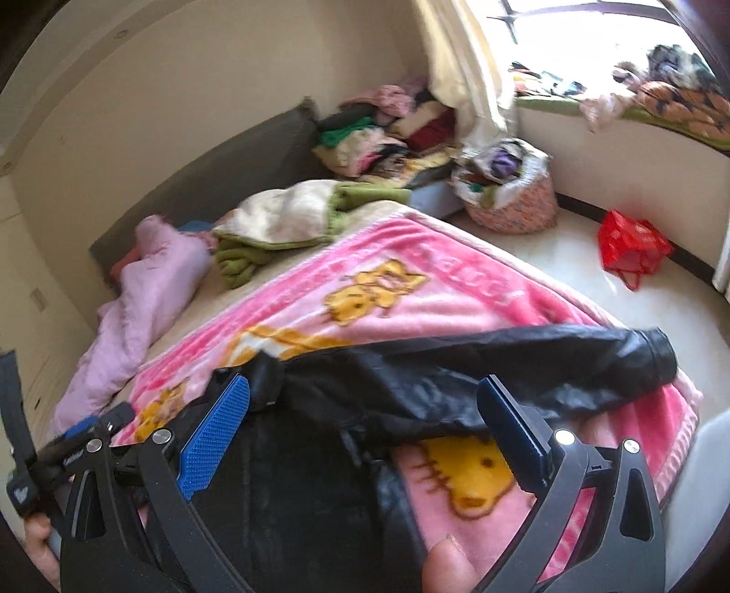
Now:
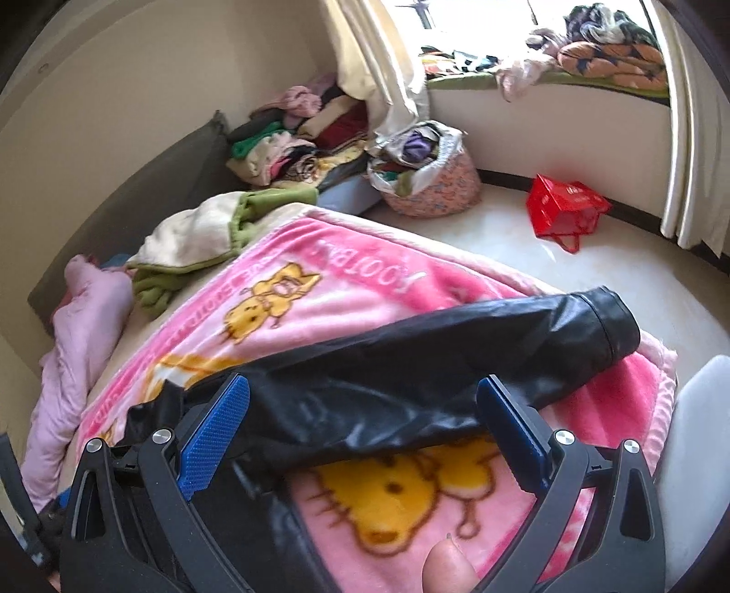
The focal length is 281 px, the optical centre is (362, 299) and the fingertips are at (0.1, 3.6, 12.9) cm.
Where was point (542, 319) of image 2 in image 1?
[611, 346]
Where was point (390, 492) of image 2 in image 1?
[484, 465]
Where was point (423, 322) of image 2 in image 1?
[525, 333]
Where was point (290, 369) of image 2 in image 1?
[408, 356]
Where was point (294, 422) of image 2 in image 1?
[412, 400]
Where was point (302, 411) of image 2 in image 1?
[418, 392]
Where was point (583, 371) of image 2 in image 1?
[636, 391]
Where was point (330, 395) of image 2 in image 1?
[444, 382]
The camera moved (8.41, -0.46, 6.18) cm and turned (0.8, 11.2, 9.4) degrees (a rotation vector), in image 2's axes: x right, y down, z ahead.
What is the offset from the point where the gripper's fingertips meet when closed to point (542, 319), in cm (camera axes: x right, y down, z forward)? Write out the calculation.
Match in image 1: (611, 346)
Lens distortion: too large to triangulate
Depth ≈ 21.5 cm
Right of the camera ≈ 16.1 cm
Down from the camera ≈ 1.8 cm
From the fingertips = (right, down, depth) − fingertips = (16.1, 1.8, 21.5) − (0.1, 3.6, 12.9) = (16.0, -1.8, 8.6) cm
If I closed now, would that point be between the fingertips? no
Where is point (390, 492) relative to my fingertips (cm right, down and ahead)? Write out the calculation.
Match in image 1: (484, 465)
Lens distortion: too large to triangulate
Depth ≈ 20.0 cm
Right of the camera ≈ 2.4 cm
Down from the camera ≈ 16.7 cm
From the fingertips = (right, down, depth) − fingertips = (2.4, 16.7, 20.0) − (0.1, 3.6, 12.9) = (2.3, 13.1, 7.1) cm
If I closed now, would that point be between the fingertips? no
